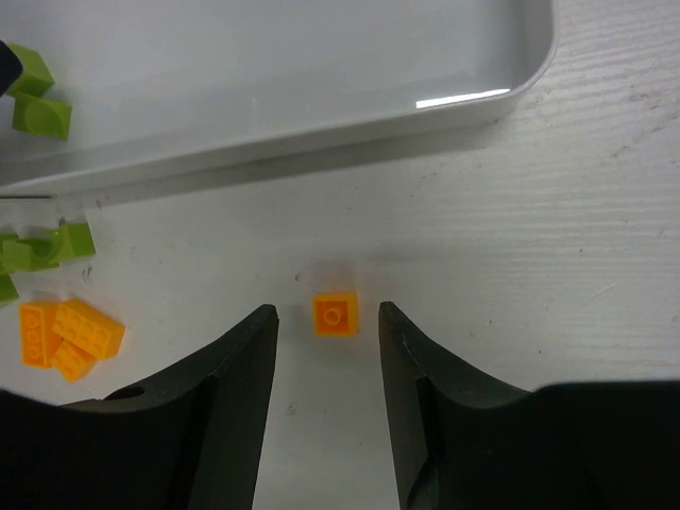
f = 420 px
If I flick the orange elbow brick located at column 40, row 342 sideways toward whichever left-or-right border of the image is closest, does it go right or left? Answer: left
Swinging the camera to the left, is the orange elbow brick located at column 40, row 342 lost from view earlier or later than the middle of the current shot? Answer: later
